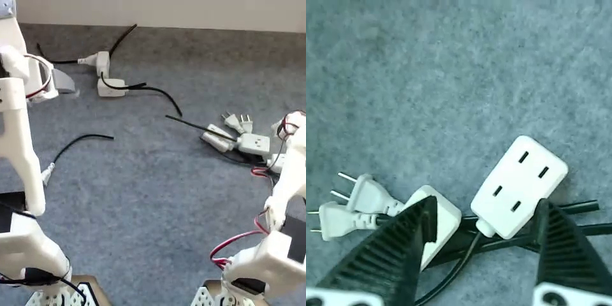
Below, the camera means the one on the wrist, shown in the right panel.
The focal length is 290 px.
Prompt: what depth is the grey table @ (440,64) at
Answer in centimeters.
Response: 17.9 cm

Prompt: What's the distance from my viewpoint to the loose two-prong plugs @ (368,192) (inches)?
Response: 7.5 in

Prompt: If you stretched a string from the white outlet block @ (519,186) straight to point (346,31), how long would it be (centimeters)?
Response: 15.0 cm

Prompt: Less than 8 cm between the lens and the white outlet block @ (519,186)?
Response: no

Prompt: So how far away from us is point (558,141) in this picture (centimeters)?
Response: 16.6 cm

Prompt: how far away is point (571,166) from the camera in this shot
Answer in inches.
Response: 6.5 in

